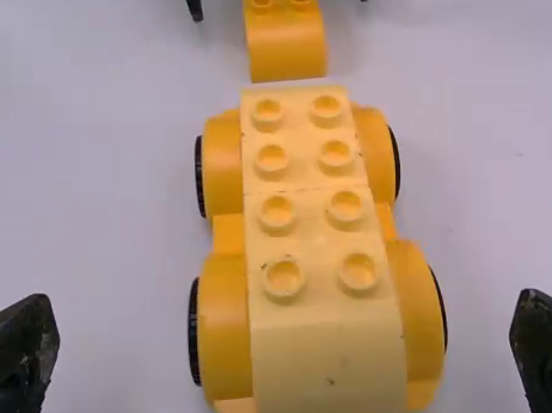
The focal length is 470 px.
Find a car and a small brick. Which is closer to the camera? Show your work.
Car: at (317, 263), depth ≈ 10.4 cm
Small brick: at (283, 29), depth ≈ 18.8 cm
Depths: 10.4 < 18.8
Closer to the camera: car
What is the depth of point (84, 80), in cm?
19.9
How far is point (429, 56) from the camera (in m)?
0.205
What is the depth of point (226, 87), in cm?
19.5
